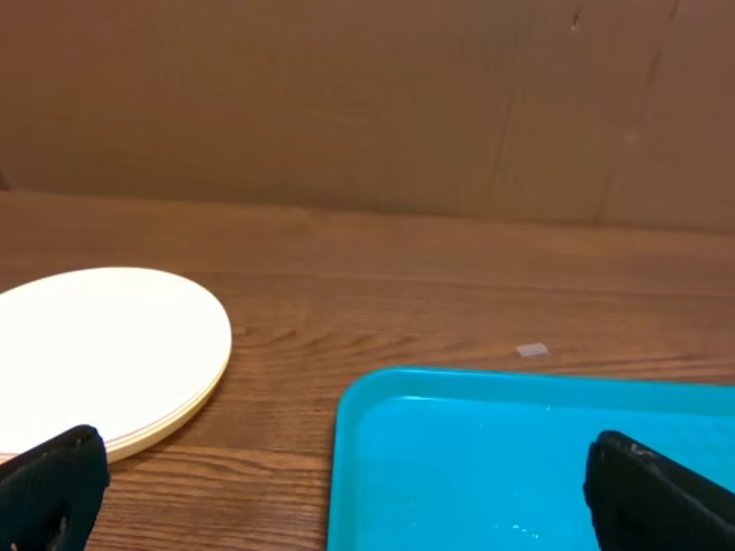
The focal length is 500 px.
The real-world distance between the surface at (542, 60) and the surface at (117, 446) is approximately 20.6 in.
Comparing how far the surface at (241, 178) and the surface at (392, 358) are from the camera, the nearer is the surface at (392, 358).
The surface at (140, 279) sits 15.3 in from the camera.
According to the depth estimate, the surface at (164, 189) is 25.0 in from the camera.
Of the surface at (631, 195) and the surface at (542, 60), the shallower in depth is the surface at (542, 60).
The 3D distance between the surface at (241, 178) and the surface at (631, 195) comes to 18.9 in.
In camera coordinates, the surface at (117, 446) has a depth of 10.3 in.
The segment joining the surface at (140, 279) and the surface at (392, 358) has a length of 8.3 in.
